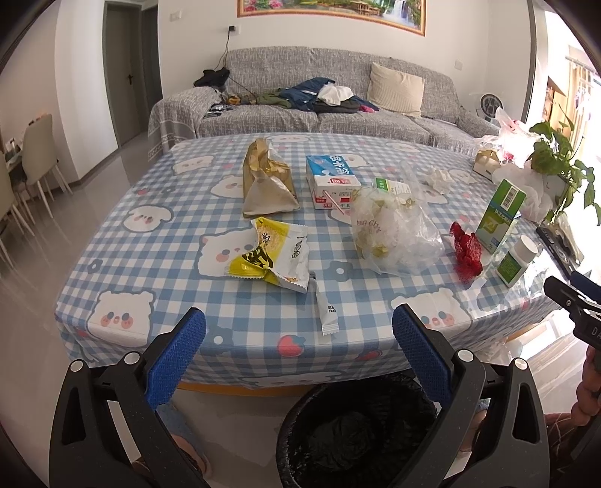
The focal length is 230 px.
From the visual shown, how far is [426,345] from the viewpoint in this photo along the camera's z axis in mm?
74

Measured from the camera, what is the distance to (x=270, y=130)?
1.05 meters

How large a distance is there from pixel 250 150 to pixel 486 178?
687mm

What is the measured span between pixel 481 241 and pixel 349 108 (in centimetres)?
114.5

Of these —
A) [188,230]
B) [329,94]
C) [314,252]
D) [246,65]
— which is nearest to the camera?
[314,252]

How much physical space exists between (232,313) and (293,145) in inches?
17.92

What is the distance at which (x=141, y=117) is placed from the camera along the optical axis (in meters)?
2.52

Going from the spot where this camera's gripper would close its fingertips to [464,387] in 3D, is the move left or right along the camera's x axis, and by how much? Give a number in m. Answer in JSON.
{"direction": "right", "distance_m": 0.052}

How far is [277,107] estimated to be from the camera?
114.9cm

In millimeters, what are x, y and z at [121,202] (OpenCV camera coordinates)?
(-351, -87, 356)

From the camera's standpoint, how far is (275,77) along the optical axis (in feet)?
4.32

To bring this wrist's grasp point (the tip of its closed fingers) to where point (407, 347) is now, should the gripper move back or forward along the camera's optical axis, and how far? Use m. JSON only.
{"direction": "back", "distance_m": 0.041}

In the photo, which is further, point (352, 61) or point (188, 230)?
point (352, 61)

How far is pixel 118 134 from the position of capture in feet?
6.91

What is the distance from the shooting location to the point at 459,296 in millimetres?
224

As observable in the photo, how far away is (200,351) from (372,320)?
16.5 cm

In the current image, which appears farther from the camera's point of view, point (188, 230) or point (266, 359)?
point (188, 230)

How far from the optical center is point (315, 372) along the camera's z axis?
0.749 ft

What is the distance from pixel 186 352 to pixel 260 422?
0.58 meters

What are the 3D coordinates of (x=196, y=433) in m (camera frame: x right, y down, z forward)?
(-0.276, 0.504, 0.425)

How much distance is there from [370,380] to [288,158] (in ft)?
1.56

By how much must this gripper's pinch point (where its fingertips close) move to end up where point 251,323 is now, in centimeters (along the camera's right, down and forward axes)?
(-4.4, 3.6, 7.4)

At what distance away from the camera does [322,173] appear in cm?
33.7

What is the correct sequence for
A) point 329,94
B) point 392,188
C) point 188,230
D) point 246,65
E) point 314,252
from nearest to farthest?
point 314,252 → point 188,230 → point 392,188 → point 329,94 → point 246,65

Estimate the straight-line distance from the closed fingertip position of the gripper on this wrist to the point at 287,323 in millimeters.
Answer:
84

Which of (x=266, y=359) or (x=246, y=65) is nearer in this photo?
(x=266, y=359)

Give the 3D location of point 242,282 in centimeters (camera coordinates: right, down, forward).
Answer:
(-5.9, 3.8, 23.8)
